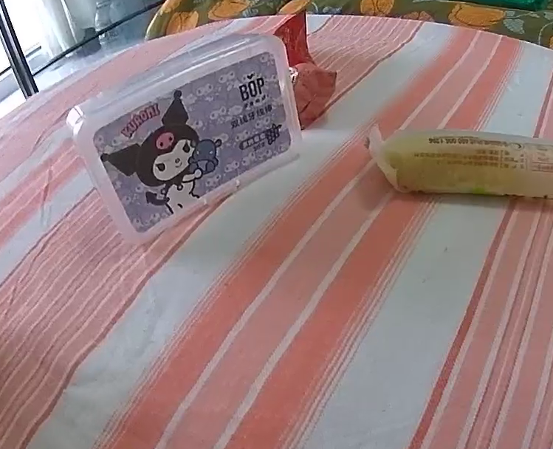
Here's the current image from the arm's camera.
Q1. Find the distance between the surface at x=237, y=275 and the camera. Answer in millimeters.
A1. Roughly 161 mm.

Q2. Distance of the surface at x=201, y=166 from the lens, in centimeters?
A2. I'd estimate 18.5 cm.

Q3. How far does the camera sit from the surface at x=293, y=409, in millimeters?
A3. Looks like 117 mm.

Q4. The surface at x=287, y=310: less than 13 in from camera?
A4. yep

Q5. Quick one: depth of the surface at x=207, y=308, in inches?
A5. It's about 6.0 in away.

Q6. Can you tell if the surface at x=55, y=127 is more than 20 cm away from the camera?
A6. yep

